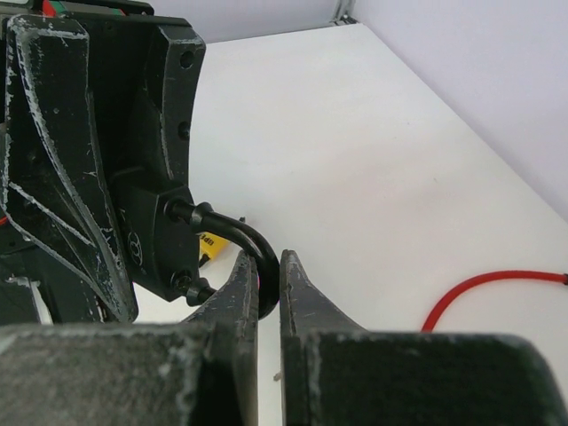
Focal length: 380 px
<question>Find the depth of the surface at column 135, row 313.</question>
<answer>16.7 cm</answer>
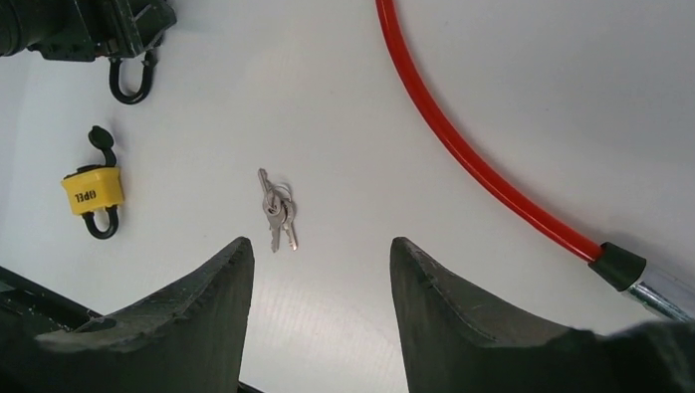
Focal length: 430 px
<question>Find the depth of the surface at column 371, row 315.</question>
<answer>32.3 cm</answer>
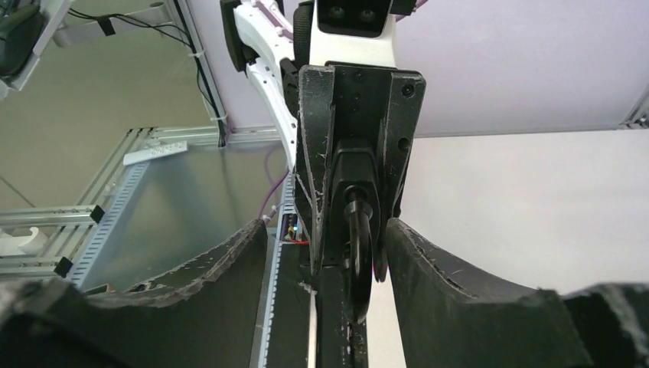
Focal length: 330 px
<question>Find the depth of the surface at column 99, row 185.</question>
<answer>74.7 cm</answer>
